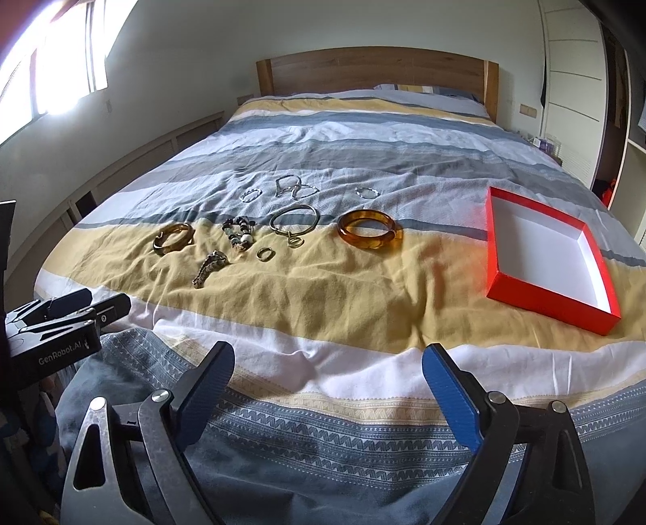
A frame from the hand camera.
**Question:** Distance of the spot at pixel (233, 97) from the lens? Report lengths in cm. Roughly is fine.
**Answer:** About 167 centimetres from the camera.

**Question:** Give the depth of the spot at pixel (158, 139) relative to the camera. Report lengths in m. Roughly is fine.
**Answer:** 1.23 metres from the camera.

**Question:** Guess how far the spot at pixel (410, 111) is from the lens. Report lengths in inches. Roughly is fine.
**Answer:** Somewhere near 43 inches.

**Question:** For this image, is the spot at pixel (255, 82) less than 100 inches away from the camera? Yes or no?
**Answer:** Yes.

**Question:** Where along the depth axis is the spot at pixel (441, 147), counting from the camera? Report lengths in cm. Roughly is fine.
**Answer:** About 58 centimetres.

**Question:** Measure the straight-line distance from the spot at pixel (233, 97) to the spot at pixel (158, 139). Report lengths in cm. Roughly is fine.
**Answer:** Straight line: 84 centimetres.

